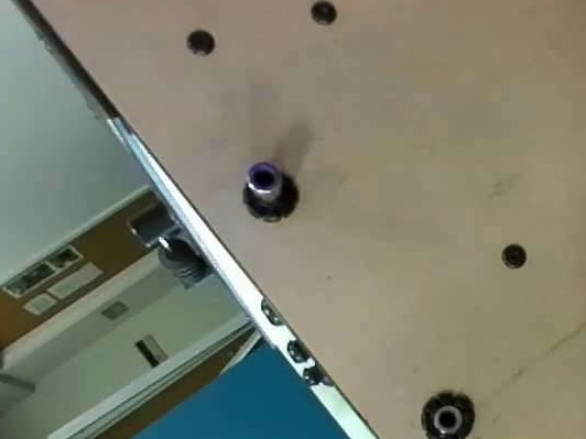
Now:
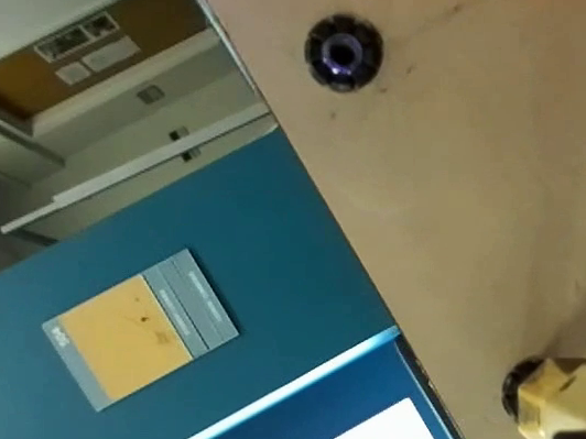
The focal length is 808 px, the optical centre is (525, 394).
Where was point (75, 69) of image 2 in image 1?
[42, 300]
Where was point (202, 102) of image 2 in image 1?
[165, 313]
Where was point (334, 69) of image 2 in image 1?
[443, 431]
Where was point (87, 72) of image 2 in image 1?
[53, 300]
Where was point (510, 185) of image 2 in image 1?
out of view
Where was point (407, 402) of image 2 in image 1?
out of view
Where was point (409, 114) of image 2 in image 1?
out of view
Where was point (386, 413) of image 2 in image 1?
out of view
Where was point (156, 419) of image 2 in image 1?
out of view
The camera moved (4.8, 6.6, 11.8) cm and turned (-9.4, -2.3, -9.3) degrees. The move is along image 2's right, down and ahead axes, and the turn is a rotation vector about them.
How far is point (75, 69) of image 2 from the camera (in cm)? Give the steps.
In image 1: (42, 300)
Lens distortion: small
With the camera's turn undone = (42, 300) rotated by (9.4, 2.3, 9.3) degrees = (99, 89)
Disparity in x = 99 - 75 = 24 px
Pixels from centre = 99 - 525 = -426 px
Depth = (focal length · move right - pixels from centre · move ahead) / disparity = (808 · 4.8 - (-426) · 11.8) / 24 = (3878.4 - (-5026.8)) / 24 = 8905.2 / 24 = 371.1 cm
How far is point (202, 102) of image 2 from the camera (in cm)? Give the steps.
In image 1: (165, 313)
Lens distortion: small
With the camera's turn undone = (165, 313) rotated by (9.4, 2.3, 9.3) degrees = (220, 122)
Disparity in y = 122 - 102 = 20 px
Pixels from centre = 122 - 394 = -272 px
Depth = (focal length · move down - pixels from centre · move ahead) / disparity = (808 · 6.6 - (-272) · 11.8) / 20 = (5332.8 - (-3209.6)) / 20 = 8542.4 / 20 = 427.1 cm
